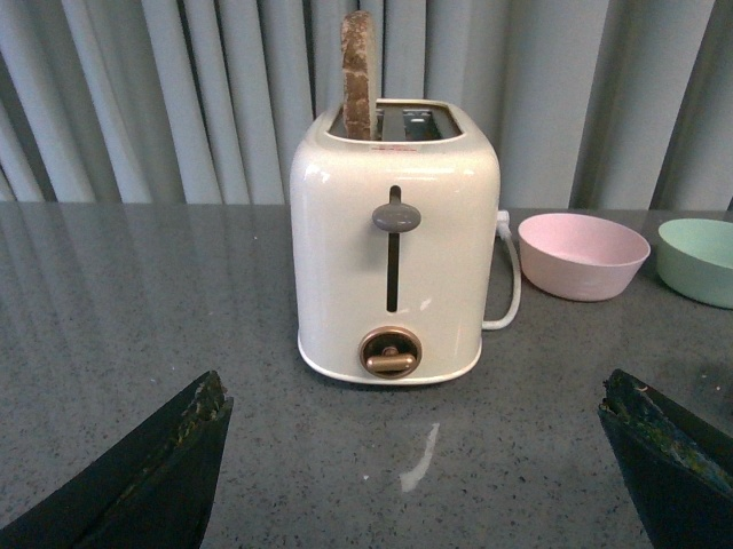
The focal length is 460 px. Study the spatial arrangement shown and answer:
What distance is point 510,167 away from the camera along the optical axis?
0.619 m

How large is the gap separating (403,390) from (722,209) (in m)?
0.591

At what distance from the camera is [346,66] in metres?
0.297

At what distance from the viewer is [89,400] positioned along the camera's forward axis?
0.310 metres

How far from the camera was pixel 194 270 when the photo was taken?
0.476 m

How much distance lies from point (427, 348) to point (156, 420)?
223 millimetres

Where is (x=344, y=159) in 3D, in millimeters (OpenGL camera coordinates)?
(-12, 67, -251)

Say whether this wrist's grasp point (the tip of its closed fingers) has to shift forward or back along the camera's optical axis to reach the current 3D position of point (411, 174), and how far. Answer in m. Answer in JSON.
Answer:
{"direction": "forward", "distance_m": 0.142}

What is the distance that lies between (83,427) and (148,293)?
16.8 centimetres

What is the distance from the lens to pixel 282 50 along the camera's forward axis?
534mm

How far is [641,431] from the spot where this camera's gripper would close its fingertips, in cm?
4.7

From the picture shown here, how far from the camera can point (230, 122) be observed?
58.8 cm

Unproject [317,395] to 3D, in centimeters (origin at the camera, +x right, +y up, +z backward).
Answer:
(-3.3, -7.8, -31.4)

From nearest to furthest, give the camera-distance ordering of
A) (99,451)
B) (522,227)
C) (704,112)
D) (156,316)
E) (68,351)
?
(99,451), (68,351), (156,316), (522,227), (704,112)

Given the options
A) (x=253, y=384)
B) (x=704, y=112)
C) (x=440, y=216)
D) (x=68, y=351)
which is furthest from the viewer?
(x=704, y=112)

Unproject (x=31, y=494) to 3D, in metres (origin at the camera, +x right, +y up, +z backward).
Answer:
(-0.183, -0.117, -0.248)

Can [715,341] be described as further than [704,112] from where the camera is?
No

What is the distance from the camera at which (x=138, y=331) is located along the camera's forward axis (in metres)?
0.381

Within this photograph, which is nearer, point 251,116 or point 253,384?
point 253,384

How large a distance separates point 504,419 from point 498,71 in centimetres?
47.0

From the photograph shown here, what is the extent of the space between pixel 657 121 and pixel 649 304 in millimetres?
290

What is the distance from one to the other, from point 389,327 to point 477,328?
6.2 cm

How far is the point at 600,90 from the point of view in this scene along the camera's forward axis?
58.6 cm

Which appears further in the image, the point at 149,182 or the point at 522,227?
the point at 149,182

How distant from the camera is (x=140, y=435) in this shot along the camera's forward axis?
0.077m

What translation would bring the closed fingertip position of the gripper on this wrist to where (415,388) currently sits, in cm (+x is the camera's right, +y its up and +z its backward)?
(2.5, -5.4, -21.8)

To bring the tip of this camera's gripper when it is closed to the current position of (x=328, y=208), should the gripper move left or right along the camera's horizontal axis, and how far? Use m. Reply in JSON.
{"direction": "left", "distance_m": 0.030}
